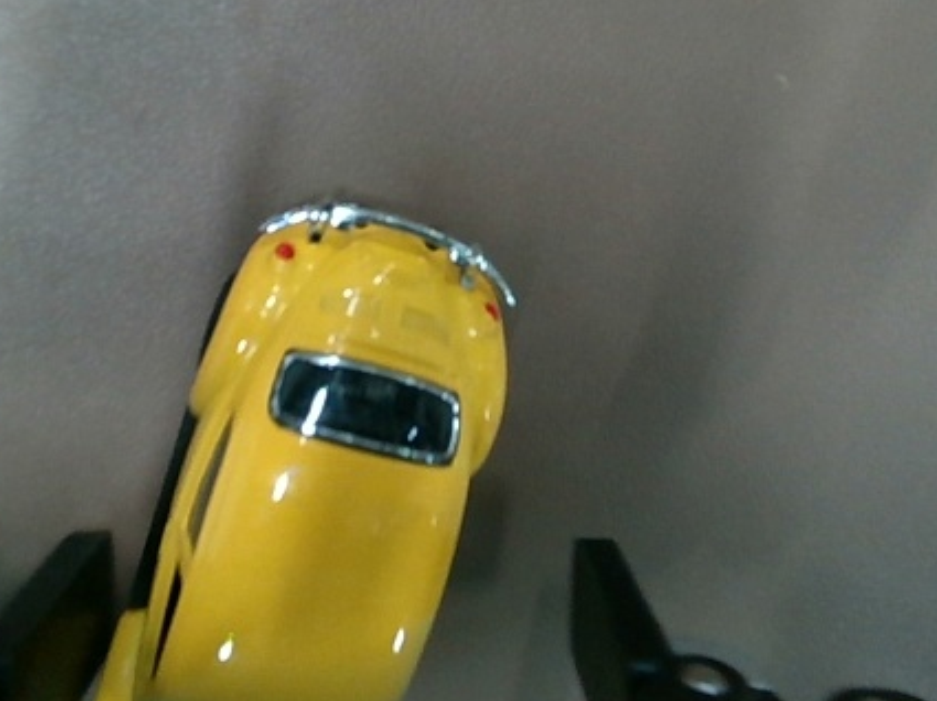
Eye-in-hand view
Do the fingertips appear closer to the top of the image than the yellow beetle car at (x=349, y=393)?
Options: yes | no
no
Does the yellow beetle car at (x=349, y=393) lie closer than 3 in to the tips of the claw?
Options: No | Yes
Yes
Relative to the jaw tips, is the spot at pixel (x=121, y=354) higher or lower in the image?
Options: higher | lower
higher
